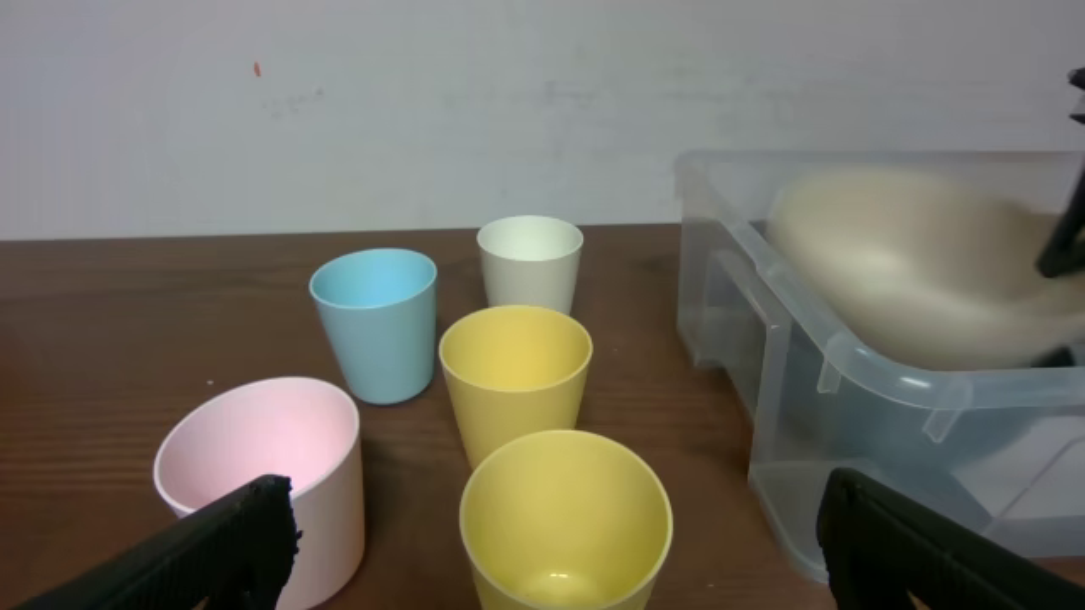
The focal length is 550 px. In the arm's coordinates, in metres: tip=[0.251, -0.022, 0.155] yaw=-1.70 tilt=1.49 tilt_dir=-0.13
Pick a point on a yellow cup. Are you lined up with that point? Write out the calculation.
Yellow cup: pixel (514, 349)
Spot straight below the gripper: below the picture
Error right in the picture ≈ -0.013 m
Error up in the picture ≈ 0.196 m
Picture right, in the arm's axes = (cos(yaw), sin(yaw)) = (cos(-1.70), sin(-1.70)) = (-0.129, -0.992)
Picture up, in the arm's axes = (-sin(yaw), cos(yaw)) = (0.992, -0.129)
Move = error right · picture right + error up · picture up = -0.013 · (-0.129, -0.992) + 0.196 · (0.992, -0.129) = (0.196, -0.012) m
New position = tip + move = (0.251, -0.022) + (0.196, -0.012) = (0.447, -0.034) m
Length of the move = √(0.196² + (-0.012)²) = 0.196 m
Lined up (within 0.02 m)? 0.196 ≥ 0.02, so no
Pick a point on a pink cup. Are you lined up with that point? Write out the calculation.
Pink cup: pixel (277, 426)
Spot straight below the gripper: below the picture
Error right in the picture ≈ -0.122 m
Error up in the picture ≈ 0.128 m
Picture right, in the arm's axes = (cos(yaw), sin(yaw)) = (cos(-1.70), sin(-1.70)) = (-0.129, -0.992)
Picture up, in the arm's axes = (-sin(yaw), cos(yaw)) = (0.992, -0.129)
Move = error right · picture right + error up · picture up = -0.122 · (-0.129, -0.992) + 0.128 · (0.992, -0.129) = (0.143, 0.105) m
New position = tip + move = (0.251, -0.022) + (0.143, 0.105) = (0.394, 0.083) m
Length of the move = √(0.143² + 0.105²) = 0.177 m
Lined up (within 0.02 m)? 0.177 ≥ 0.02, so no
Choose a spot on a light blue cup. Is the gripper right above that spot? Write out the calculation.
Light blue cup: pixel (375, 287)
Spot straight below the gripper: below the picture
Error right in the picture ≈ -0.108 m
Error up in the picture ≈ 0.255 m
Picture right, in the arm's axes = (cos(yaw), sin(yaw)) = (cos(-1.70), sin(-1.70)) = (-0.129, -0.992)
Picture up, in the arm's axes = (-sin(yaw), cos(yaw)) = (0.992, -0.129)
Move = error right · picture right + error up · picture up = -0.108 · (-0.129, -0.992) + 0.255 · (0.992, -0.129) = (0.267, 0.074) m
New position = tip + move = (0.251, -0.022) + (0.267, 0.074) = (0.518, 0.052) m
Length of the move = √(0.267² + 0.074²) = 0.277 m
Lined up (within 0.02 m)? 0.277 ≥ 0.02, so no
